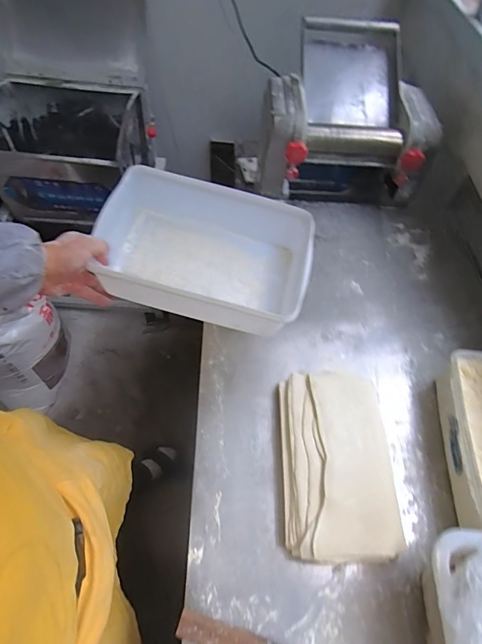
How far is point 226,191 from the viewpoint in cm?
62.8

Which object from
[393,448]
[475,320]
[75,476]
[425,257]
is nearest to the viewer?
[75,476]

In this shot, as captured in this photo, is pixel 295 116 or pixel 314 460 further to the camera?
pixel 295 116

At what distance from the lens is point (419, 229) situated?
3.034ft

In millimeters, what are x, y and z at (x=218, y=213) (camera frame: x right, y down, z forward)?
(-38, -184, 649)

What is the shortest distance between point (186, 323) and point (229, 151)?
687mm

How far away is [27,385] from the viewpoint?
50.11 inches

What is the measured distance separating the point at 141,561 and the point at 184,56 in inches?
61.76

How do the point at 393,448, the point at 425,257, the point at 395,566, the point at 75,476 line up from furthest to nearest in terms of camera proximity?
the point at 425,257 > the point at 393,448 > the point at 395,566 > the point at 75,476

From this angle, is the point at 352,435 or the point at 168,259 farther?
the point at 168,259

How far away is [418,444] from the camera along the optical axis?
63.2 cm

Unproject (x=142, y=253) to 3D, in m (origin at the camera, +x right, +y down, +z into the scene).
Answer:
(-0.173, -0.120, 0.669)

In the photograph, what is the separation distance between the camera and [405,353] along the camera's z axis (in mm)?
720

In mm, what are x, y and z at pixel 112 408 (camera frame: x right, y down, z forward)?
(-464, 315, 1383)

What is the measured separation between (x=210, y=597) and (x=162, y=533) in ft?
2.239

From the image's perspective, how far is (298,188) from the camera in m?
1.023

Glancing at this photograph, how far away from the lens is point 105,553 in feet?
1.424

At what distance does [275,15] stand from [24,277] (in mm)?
1471

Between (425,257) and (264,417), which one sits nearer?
(264,417)

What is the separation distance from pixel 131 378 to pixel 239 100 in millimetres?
1113

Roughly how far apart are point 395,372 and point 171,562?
82.8cm

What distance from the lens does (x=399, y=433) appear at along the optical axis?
0.640 meters

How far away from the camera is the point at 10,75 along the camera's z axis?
109.6cm
